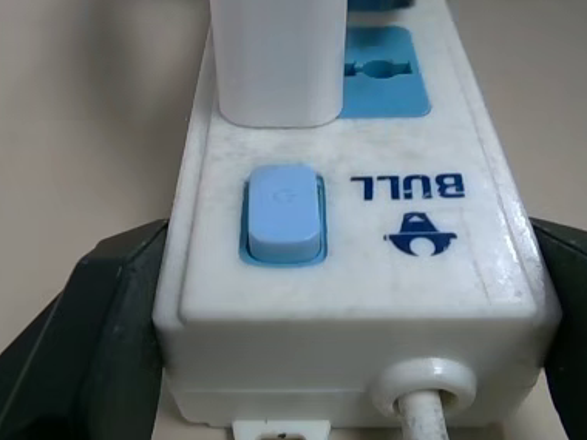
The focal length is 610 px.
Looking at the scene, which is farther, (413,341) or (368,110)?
(368,110)

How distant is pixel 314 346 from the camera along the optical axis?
86 mm

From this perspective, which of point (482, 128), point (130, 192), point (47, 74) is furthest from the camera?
point (47, 74)

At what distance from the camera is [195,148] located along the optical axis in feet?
0.359

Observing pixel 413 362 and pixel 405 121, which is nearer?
pixel 413 362

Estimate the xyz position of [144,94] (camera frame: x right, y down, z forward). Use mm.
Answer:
(-42, -35, 171)

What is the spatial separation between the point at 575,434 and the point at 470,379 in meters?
0.015

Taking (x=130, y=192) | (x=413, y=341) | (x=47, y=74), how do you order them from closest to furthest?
1. (x=413, y=341)
2. (x=130, y=192)
3. (x=47, y=74)

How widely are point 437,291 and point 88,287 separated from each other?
0.149 feet

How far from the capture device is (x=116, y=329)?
0.070 metres

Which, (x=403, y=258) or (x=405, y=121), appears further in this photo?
(x=405, y=121)

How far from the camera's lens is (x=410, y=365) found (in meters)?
0.087

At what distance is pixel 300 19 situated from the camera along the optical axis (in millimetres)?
95

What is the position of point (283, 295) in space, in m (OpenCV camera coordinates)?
(-0.001, 0.010, 0.084)

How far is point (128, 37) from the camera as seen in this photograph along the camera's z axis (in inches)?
7.53

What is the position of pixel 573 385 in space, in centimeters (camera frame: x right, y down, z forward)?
(3.7, 2.2, 8.2)

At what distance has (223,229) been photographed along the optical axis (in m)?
0.093

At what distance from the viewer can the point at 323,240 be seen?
0.298ft

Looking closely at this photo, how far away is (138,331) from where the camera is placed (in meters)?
0.079

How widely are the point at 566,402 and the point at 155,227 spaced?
6.5 centimetres

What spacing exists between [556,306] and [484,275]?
0.010 metres

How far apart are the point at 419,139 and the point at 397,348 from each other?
0.039m

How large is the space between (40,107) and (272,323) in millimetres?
115
